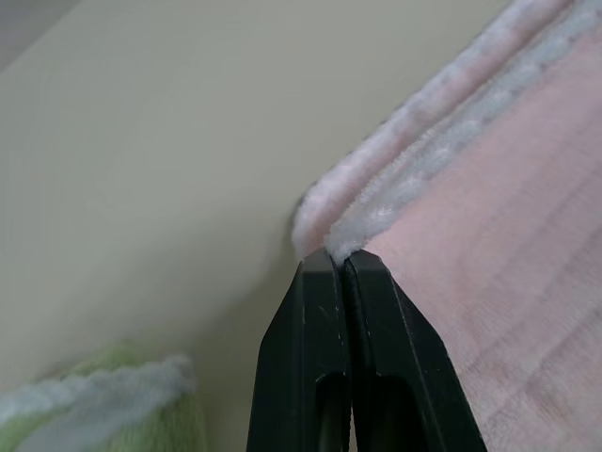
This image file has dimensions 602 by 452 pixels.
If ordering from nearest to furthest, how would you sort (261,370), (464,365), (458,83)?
(261,370)
(464,365)
(458,83)

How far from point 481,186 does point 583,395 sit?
0.200 ft

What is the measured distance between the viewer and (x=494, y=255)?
108mm

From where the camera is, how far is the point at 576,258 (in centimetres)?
10.4

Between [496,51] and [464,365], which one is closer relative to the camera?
[464,365]

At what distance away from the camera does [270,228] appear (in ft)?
0.506

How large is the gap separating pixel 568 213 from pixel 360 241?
69 mm

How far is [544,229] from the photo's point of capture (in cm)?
10.9

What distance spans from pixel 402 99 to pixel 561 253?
0.291 feet

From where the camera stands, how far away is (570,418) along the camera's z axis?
8.7 centimetres

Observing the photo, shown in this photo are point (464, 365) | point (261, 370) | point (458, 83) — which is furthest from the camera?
point (458, 83)

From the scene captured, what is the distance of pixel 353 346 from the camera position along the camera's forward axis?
0.219ft

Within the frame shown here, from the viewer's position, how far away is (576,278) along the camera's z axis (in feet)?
0.332

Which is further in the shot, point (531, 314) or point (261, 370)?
point (531, 314)

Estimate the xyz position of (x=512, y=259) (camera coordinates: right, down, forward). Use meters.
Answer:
(0.061, 0.009, 0.106)

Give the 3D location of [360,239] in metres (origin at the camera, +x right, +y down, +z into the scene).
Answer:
(0.014, 0.003, 0.090)

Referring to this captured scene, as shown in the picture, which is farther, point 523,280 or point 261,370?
point 523,280

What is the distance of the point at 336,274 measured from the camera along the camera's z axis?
76mm

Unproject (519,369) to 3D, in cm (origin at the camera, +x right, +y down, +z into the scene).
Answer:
(5.5, 3.6, 9.2)

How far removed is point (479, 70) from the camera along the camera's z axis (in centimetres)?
14.8

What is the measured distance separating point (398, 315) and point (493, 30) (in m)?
0.150
